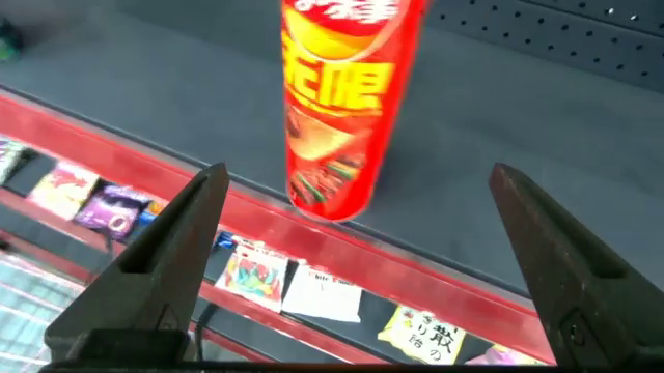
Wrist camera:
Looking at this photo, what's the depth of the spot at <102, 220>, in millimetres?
660 millimetres
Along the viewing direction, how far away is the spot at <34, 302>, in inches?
40.3 inches
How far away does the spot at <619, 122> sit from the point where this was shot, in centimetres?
34.8 centimetres
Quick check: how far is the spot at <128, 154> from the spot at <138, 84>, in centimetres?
8.3 centimetres
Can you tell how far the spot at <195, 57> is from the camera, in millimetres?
349 millimetres
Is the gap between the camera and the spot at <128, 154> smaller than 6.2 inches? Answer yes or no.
no
